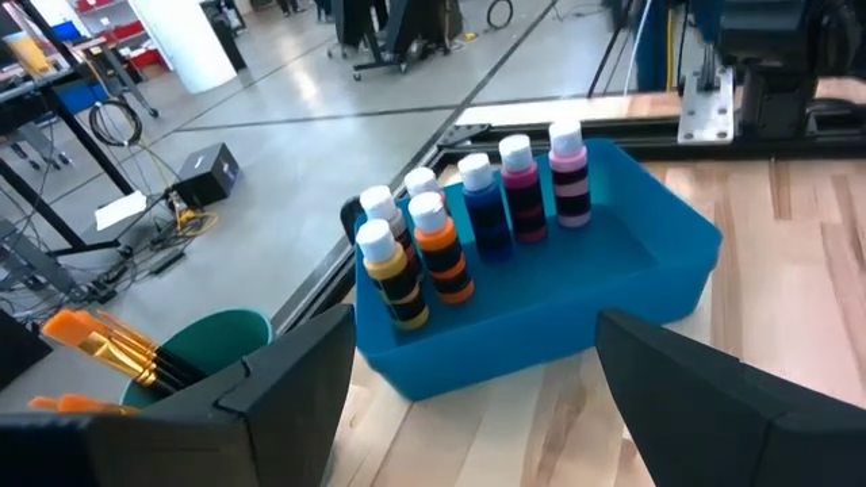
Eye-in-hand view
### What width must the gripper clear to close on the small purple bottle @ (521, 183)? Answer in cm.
3.0

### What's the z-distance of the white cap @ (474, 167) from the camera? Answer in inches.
14.6

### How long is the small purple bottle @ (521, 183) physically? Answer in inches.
4.1

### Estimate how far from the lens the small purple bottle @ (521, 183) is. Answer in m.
0.388

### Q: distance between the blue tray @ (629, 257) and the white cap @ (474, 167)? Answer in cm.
15.6

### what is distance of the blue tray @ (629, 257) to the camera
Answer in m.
0.379

